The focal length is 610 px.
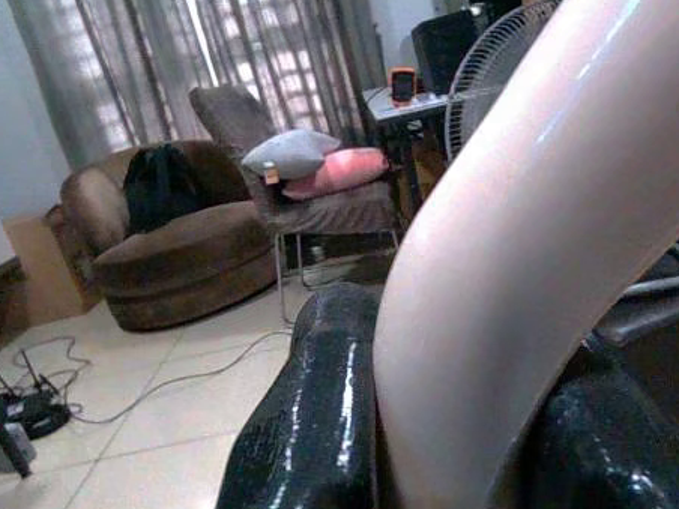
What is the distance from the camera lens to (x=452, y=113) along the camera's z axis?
3.257 feet

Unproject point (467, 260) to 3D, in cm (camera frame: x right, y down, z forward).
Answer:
(1.3, 0.1, 6.2)

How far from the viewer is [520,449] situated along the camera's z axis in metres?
0.064

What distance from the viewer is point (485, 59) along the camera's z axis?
0.974 metres

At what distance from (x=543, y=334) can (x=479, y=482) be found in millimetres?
18

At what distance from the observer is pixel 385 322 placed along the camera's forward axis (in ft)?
0.233

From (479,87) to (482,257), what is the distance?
38.63 inches

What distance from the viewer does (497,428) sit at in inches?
2.47

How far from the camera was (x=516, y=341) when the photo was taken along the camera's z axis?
0.199 feet

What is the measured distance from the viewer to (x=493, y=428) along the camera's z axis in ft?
0.206

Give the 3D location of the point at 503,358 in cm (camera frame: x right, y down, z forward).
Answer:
(1.7, 1.1, 6.1)

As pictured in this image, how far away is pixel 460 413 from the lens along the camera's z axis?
0.063 metres

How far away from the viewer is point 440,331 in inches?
2.48

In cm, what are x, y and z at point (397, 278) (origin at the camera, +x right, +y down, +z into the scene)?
(0.7, 0.3, 7.2)
